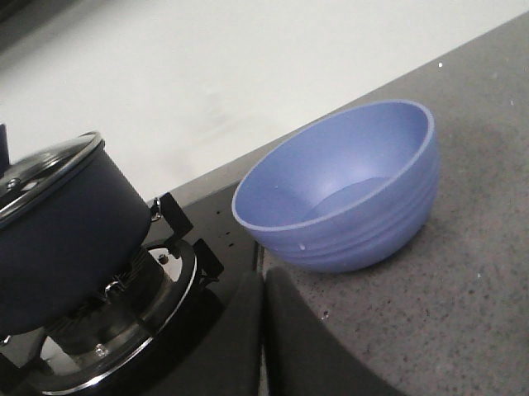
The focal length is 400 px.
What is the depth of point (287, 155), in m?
0.345
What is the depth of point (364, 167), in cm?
34.3
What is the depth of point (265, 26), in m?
0.540
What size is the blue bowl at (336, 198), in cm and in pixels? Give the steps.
Actual size ≈ 12.2 cm
Opposite edges: (265, 246), (435, 133)
Size in pixels = √((435 - 265)² + (246 - 133)²) = 204 px
